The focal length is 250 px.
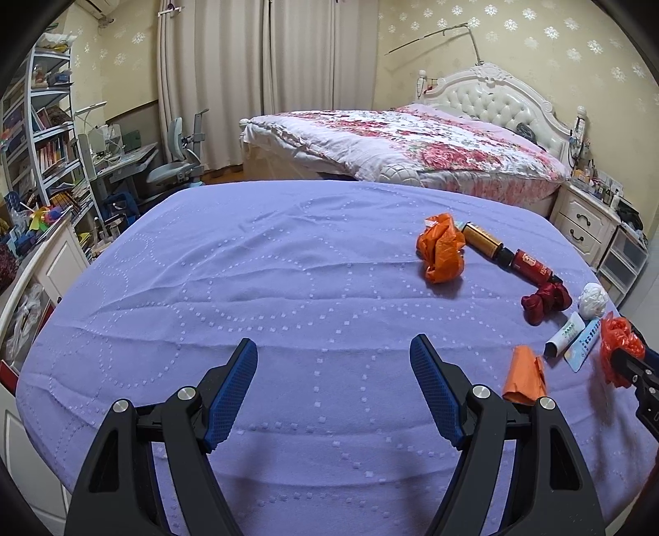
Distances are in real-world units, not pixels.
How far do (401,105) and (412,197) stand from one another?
3.084m

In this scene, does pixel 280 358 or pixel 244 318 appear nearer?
pixel 280 358

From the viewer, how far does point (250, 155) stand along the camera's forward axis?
1706 millimetres

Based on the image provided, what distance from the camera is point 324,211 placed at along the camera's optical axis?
330 mm

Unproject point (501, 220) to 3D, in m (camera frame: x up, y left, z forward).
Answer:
(0.091, -0.270, 0.332)

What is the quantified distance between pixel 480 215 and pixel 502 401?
352mm

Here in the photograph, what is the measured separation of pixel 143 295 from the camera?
0.207 meters

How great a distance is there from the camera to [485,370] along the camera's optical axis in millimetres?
153

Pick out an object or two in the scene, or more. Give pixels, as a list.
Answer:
- desk (127, 163)

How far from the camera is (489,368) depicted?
0.153 metres

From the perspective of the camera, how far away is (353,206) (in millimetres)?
342

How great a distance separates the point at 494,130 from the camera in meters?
1.371

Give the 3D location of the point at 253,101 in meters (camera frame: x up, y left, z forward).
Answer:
(1.782, 0.807, 2.017)

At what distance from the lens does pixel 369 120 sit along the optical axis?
1134 mm

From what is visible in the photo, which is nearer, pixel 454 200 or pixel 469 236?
pixel 469 236

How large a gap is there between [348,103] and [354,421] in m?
3.206

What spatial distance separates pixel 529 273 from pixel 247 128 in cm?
191.4
